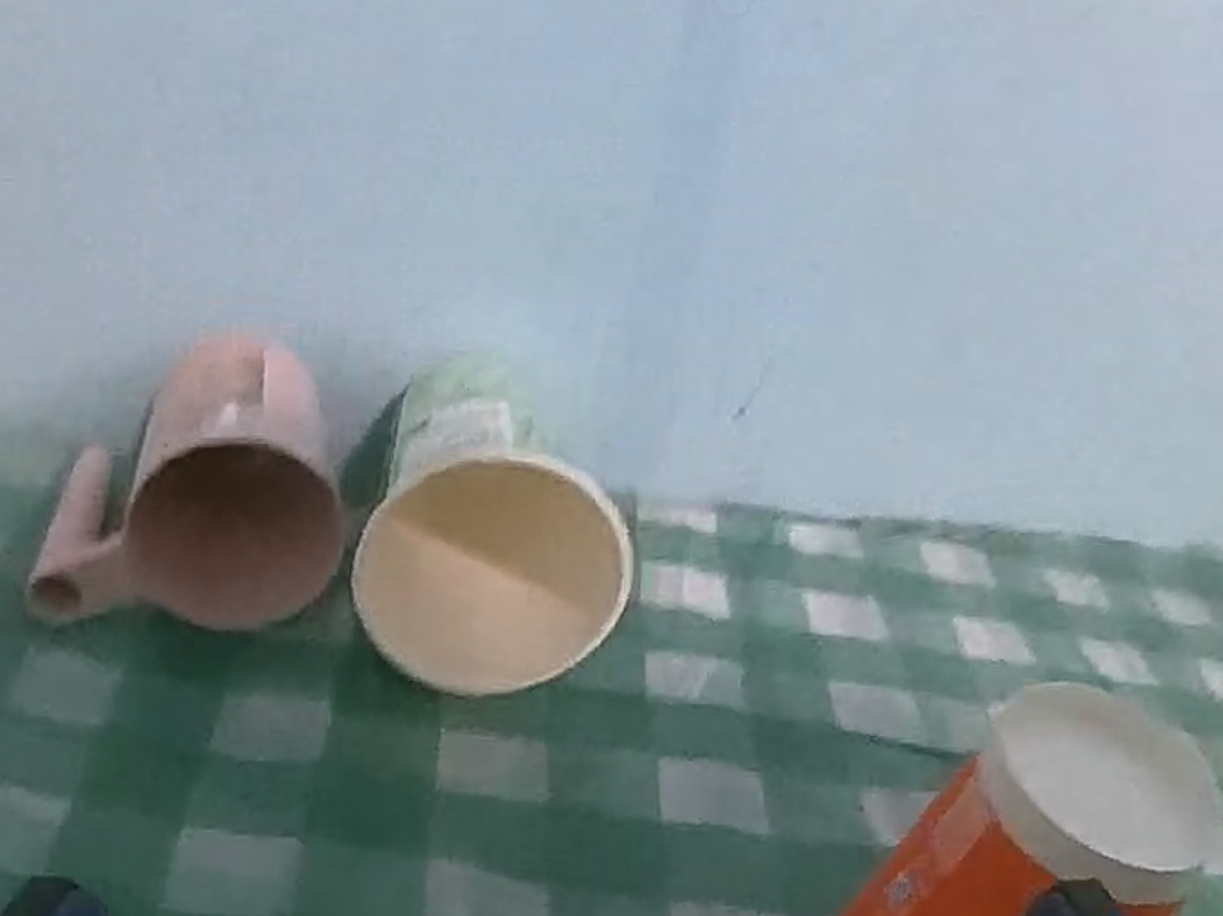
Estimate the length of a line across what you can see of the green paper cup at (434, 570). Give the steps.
True size ~ 8.3 cm
Opposite edges: (363, 628), (567, 464)
Size in pixels = sqrt((567 - 363)**2 + (628 - 464)**2) = 262 px
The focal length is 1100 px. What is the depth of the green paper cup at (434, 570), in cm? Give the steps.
Depth = focal length * true size / size in pixels = 1100 * 8.3 / 262 = 34.8 cm
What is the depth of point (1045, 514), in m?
0.517
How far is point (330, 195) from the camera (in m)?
0.398
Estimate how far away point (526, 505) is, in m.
0.340
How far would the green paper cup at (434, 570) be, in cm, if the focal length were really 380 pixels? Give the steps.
Depth = focal length * true size / size in pixels = 380 * 8.3 / 262 = 12.0 cm
